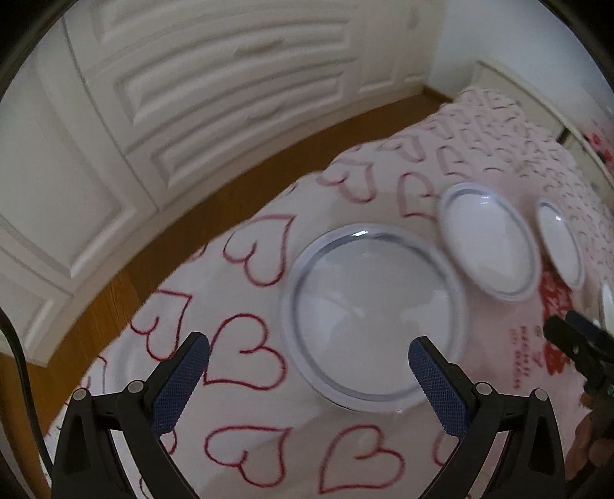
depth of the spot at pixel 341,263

30.2cm

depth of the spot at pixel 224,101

44.6cm

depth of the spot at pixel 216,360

25.0cm

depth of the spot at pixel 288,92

54.8cm

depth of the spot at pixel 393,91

83.5cm

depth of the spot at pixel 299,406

23.3cm

